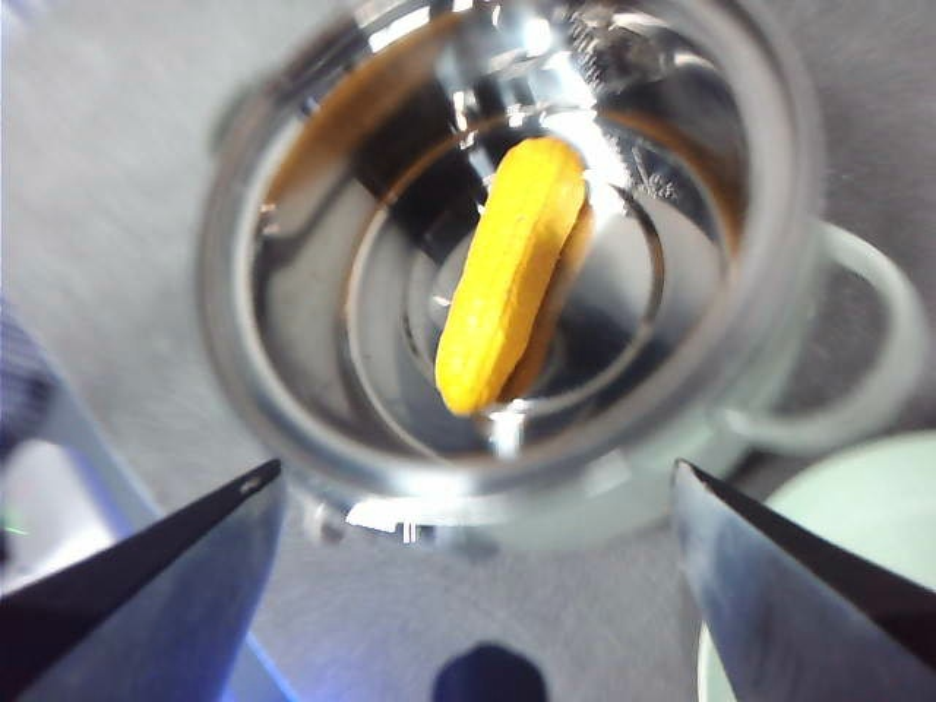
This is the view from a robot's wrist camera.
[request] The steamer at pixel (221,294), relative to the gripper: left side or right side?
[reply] left
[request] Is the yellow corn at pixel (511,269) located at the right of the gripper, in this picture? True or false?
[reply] true
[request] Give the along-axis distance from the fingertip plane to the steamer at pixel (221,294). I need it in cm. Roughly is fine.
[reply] 14 cm
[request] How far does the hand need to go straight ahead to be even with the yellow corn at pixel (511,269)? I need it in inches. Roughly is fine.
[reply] 7 in
